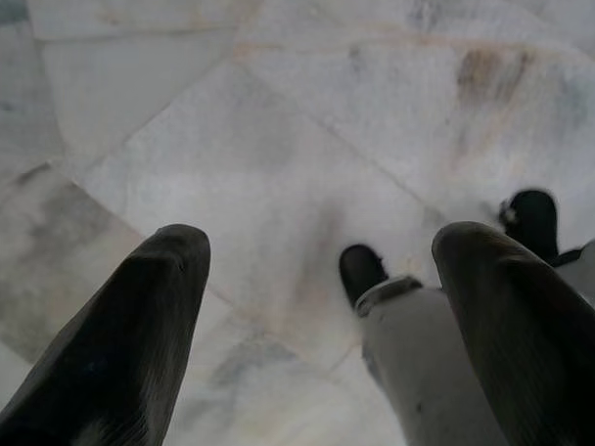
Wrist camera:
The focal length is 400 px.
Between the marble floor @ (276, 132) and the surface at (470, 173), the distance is 12.3 inches.
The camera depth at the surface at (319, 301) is 25.3 inches.
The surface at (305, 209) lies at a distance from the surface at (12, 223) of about 19.8 inches.
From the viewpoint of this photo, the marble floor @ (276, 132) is 25.0 inches away.
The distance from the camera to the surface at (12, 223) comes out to 26.7 inches.
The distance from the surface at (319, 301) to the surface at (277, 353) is 4.3 inches.
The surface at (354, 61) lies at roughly 24.5 inches from the camera.
